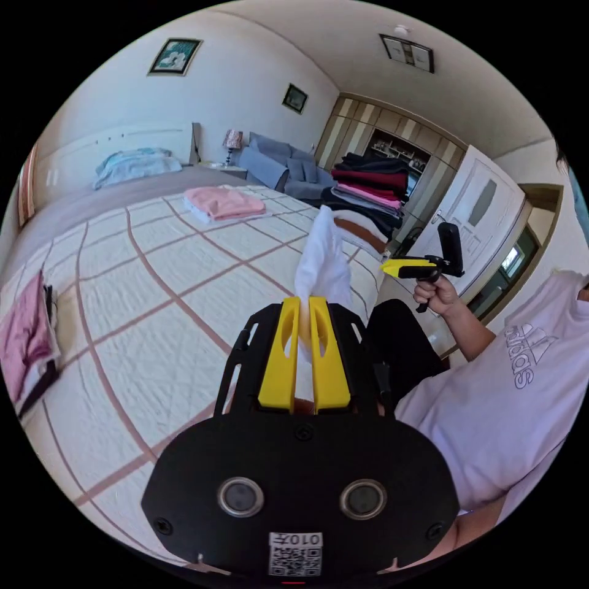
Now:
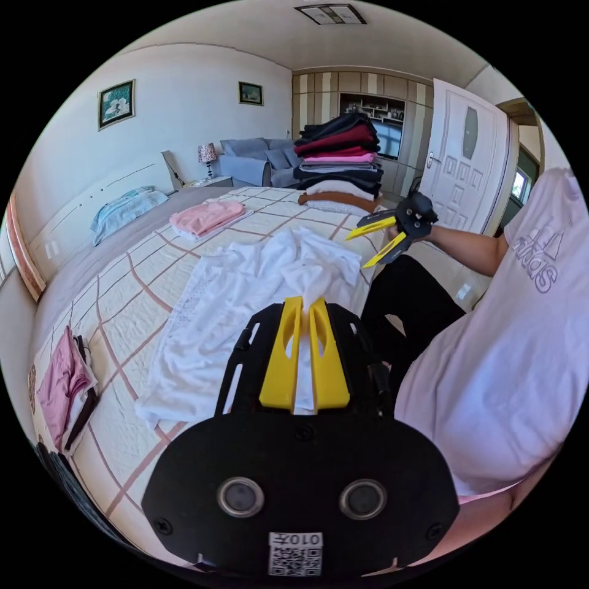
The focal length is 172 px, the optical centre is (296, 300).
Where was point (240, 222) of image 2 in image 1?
[257, 220]
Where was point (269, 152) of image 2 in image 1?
[289, 160]
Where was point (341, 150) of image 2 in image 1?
[375, 188]
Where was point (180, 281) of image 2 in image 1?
[185, 262]
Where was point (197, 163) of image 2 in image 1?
[220, 145]
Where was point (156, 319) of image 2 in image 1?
[149, 298]
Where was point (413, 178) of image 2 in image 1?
[413, 227]
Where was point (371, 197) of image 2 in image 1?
[385, 239]
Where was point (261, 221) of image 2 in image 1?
[277, 227]
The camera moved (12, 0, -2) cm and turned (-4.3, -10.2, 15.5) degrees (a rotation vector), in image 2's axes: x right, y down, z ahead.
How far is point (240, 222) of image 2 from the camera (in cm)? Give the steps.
Same point in image 1: (257, 220)
Lens distortion: too large to triangulate
Depth ~ 75.4 cm
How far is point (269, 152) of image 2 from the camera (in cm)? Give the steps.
Same point in image 1: (289, 160)
Lens distortion: too large to triangulate
Depth ~ 257.8 cm
